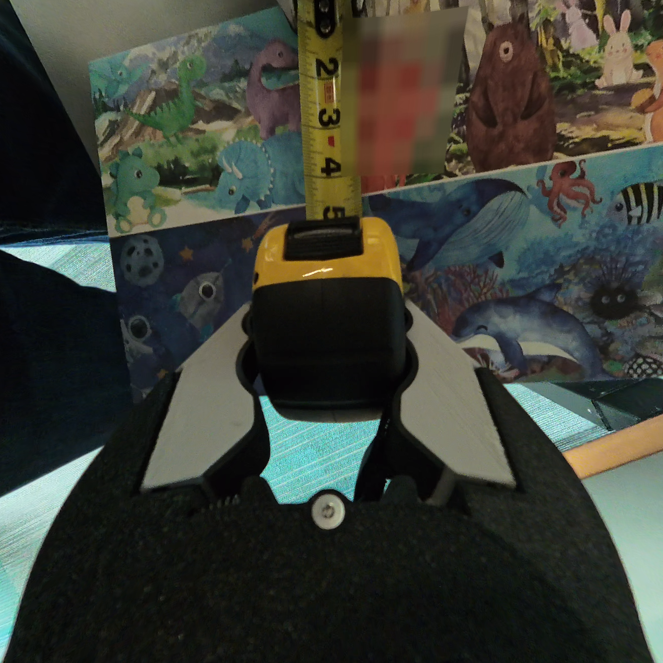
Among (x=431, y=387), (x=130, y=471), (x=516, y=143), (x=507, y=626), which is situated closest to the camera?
(x=507, y=626)

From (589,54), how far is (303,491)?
44.71 inches

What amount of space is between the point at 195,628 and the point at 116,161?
23.2 centimetres

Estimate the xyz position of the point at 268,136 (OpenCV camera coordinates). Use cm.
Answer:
(-3.6, -11.0, 15.9)

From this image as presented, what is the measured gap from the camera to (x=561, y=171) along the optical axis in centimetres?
13.7

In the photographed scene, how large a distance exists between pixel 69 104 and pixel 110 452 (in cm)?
25.3

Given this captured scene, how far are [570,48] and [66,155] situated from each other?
43.5 cm

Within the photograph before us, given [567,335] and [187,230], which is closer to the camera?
[567,335]

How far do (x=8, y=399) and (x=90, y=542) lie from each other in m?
0.267

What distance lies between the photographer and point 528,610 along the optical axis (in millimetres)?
41

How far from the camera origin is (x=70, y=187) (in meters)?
0.317

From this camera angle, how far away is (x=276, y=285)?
0.087 meters

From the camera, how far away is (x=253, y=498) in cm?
5.6

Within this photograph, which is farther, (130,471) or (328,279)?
(328,279)

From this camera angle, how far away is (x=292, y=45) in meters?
0.155

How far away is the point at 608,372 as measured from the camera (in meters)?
0.140

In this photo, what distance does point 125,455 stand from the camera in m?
0.065

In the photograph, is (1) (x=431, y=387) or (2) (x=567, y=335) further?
(2) (x=567, y=335)

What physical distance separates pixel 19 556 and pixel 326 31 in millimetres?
2123

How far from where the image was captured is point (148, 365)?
0.182 m

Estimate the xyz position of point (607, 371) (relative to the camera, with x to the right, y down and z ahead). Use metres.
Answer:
(0.137, 0.020, 0.140)

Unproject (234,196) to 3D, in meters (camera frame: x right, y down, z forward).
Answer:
(-0.057, -0.078, 0.164)

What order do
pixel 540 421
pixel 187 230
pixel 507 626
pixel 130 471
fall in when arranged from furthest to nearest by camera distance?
pixel 540 421, pixel 187 230, pixel 130 471, pixel 507 626
